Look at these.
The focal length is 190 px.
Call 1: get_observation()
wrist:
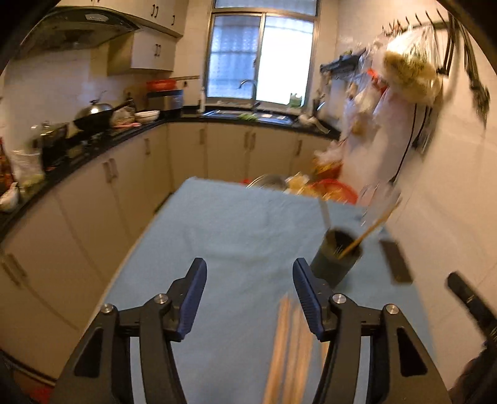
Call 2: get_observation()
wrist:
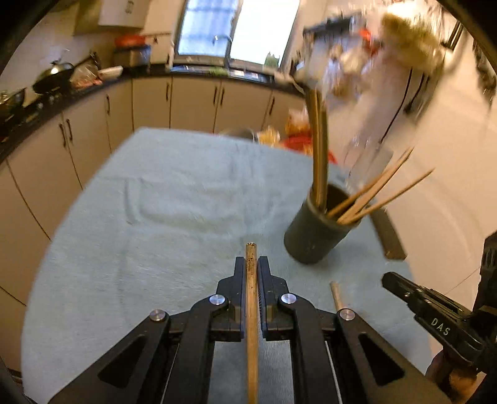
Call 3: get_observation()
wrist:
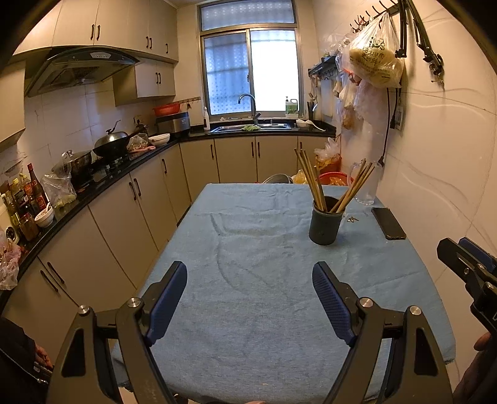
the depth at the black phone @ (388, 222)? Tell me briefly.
Around 475 millimeters.
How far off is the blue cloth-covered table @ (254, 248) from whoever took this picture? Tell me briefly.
Close to 448 millimeters.
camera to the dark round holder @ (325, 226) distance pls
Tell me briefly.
413 millimeters, roughly.
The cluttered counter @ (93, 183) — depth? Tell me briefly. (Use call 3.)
The camera is 803 millimeters from the cluttered counter @ (93, 183).
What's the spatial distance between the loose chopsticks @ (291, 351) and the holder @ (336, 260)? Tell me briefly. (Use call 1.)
Straight line: 163 millimeters.
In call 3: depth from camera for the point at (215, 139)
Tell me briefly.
The depth is 1556 millimeters.
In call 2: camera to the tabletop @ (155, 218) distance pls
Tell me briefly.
Somewhere near 262 millimeters.
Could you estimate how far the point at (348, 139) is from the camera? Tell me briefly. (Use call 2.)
Around 790 millimeters.
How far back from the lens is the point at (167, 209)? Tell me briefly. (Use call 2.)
Roughly 278 millimeters from the viewpoint.
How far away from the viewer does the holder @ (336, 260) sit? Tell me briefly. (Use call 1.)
Estimated at 282 millimeters.
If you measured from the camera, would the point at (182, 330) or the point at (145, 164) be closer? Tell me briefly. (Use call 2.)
The point at (182, 330) sits closer.
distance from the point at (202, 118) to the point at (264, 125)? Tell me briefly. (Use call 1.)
It comes to 492 millimeters.
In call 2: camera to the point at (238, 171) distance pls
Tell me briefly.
Close to 386 millimeters.
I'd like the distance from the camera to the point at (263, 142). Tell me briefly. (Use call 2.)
775 millimeters, roughly.
